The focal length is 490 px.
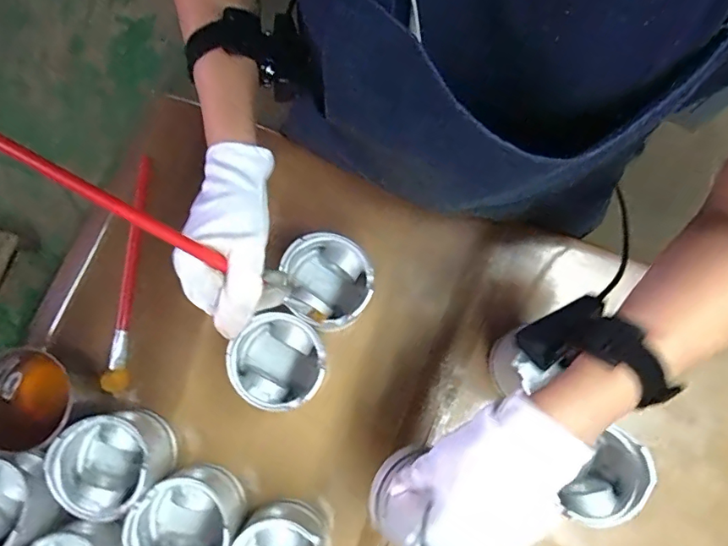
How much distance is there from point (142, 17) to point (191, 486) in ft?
5.964

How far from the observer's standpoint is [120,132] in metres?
1.600

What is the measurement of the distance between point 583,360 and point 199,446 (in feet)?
1.434

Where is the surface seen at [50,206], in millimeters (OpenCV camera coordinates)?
(-978, -207, 1453)

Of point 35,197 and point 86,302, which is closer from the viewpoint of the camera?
point 86,302

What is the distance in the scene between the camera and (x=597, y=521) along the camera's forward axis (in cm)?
47.0

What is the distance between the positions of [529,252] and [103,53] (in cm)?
168.9

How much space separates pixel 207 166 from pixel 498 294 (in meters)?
0.366

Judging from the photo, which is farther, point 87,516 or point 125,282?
point 125,282

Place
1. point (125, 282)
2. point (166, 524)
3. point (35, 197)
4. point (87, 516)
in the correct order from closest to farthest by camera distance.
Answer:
point (87, 516) → point (166, 524) → point (125, 282) → point (35, 197)

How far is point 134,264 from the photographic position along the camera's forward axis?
54.4 centimetres

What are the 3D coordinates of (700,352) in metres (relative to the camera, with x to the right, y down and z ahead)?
(0.215, 0.051, 0.342)

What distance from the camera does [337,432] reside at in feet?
1.771

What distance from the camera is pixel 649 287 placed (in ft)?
1.201

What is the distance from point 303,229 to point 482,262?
21.2 centimetres

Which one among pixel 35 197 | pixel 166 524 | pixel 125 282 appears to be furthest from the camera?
pixel 35 197

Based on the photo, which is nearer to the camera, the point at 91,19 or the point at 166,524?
the point at 166,524

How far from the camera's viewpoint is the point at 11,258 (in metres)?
1.355

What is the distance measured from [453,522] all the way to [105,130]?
1.647m

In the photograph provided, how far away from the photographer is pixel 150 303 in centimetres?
54.4

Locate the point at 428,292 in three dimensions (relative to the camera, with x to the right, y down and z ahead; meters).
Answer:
(0.073, 0.022, 0.582)

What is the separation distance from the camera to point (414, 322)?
570 millimetres

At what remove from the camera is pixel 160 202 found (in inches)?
22.36
